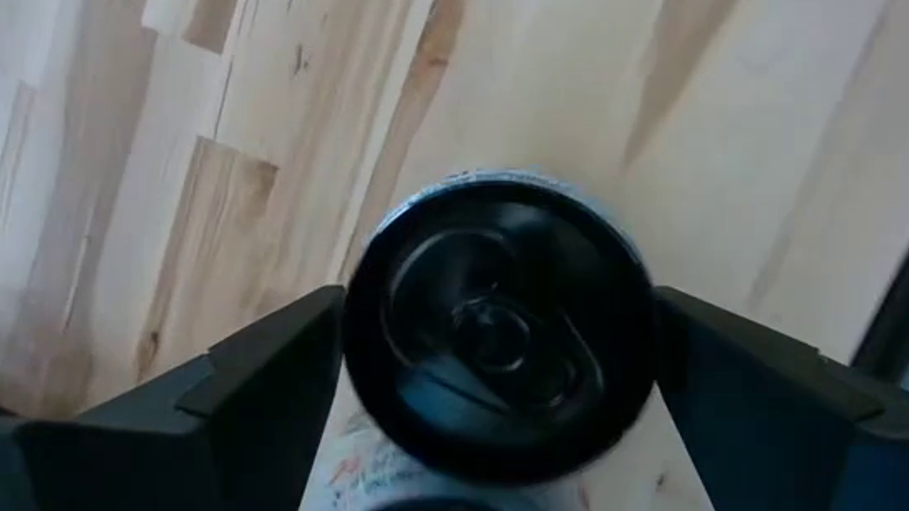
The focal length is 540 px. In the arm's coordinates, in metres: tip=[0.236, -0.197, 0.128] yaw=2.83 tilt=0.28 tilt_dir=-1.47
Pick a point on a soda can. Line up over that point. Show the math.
Soda can: at (496, 322)
Going straight down, the gripper lands at: (503, 312)
Gap right in the image ≈ -0.001 m
Gap up in the image ≈ 0.000 m
Image right, in the arm's axes = (cos(yaw), sin(yaw)) = (cos(2.83), sin(2.83)) = (-0.952, 0.307)
Image up, in the arm's axes = (-sin(yaw), cos(yaw)) = (-0.307, -0.952)
Move = gap right × image right + gap up × image up = -0.001 × (-0.952, 0.307) + 0.000 × (-0.307, -0.952) = (0.001, 0.000) m
New position = tip + move = (0.236, -0.197) + (0.001, 0.000) = (0.237, -0.197) m
Length of the move = √(0.001² + 0.000²) = 0.001 m
Lined up before the move (within 0.02 m)? 0.001 < 0.02, so yes
